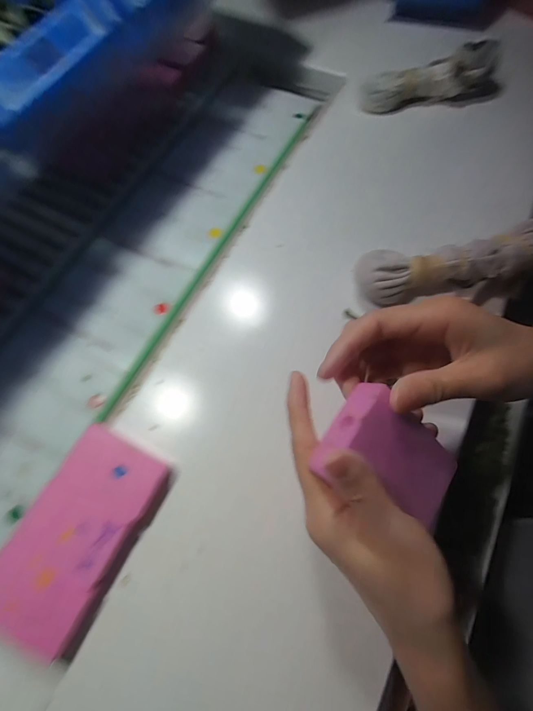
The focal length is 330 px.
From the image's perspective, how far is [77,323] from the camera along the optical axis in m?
0.294

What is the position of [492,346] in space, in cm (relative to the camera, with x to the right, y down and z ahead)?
(11.6, -0.5, 16.8)

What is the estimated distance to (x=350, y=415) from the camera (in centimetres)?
17.4

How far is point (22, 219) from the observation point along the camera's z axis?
0.340 metres

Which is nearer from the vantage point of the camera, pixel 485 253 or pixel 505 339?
pixel 505 339

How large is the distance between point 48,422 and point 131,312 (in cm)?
11.1

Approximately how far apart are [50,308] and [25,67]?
175 mm

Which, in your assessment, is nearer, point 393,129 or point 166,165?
point 166,165

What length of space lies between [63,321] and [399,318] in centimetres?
28.1

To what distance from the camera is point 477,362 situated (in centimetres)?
16.9

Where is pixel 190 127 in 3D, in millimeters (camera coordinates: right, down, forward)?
(-89, -267, 382)

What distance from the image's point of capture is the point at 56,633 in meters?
0.201

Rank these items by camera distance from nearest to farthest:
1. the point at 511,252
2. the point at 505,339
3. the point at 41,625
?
the point at 505,339, the point at 41,625, the point at 511,252

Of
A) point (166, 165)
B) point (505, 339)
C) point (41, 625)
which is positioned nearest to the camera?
point (505, 339)

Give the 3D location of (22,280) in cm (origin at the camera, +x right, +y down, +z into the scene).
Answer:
(-24.0, -7.4, 32.0)

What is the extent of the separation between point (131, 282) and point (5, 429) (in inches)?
6.24

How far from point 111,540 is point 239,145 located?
0.393 meters

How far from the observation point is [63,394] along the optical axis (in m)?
0.270

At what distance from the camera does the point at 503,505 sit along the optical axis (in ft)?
0.921

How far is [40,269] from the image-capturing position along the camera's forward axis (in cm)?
32.7

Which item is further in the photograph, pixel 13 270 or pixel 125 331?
pixel 13 270

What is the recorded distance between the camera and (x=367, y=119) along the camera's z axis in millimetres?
390

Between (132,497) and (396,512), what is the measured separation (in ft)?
0.582
